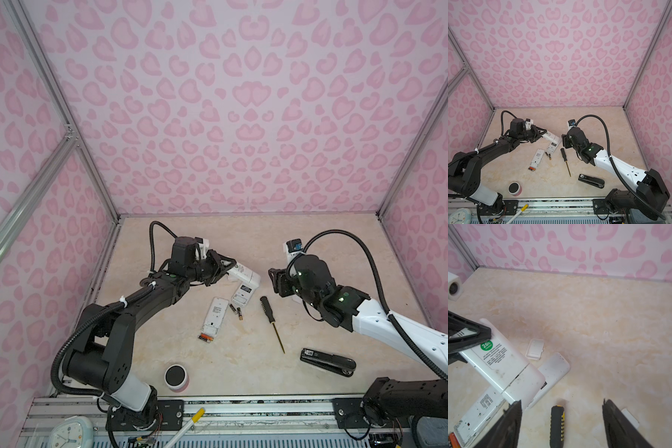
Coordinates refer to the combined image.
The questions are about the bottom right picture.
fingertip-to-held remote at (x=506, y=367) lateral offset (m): 0.071 to the left
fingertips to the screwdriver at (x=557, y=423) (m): 0.169
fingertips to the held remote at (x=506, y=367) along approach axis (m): 0.073
